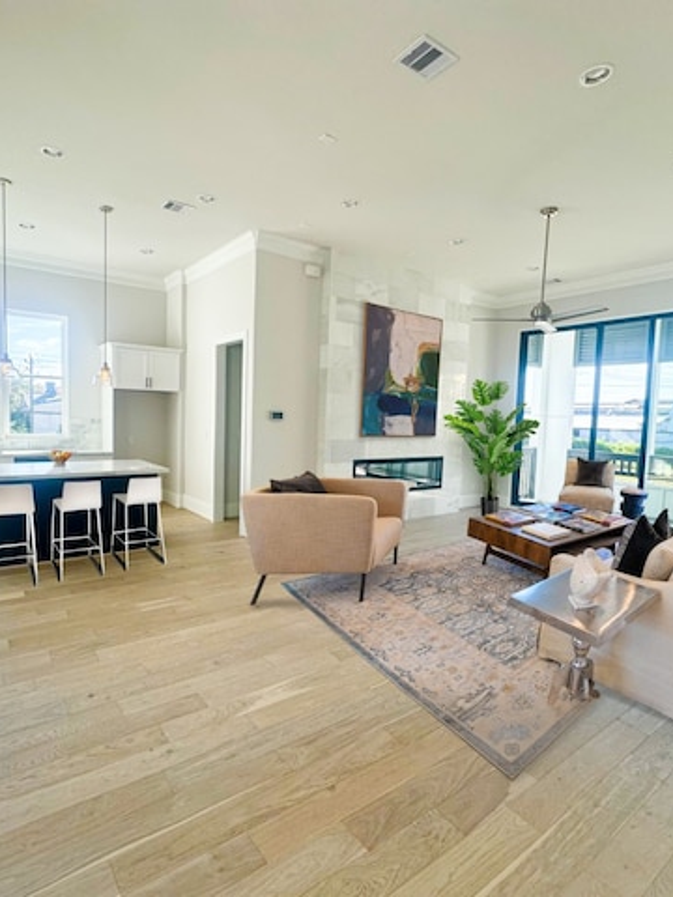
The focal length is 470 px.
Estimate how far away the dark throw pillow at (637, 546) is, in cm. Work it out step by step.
Edge pixels: (655, 523), (626, 574)
Real span ≈ 32.3 cm
Apparent span = √((655 - 626)² + (574 - 523)²) = 59 px
Distance = focal length · real span / apparent span = 470 · 32.3 / 59 = 257.3 cm
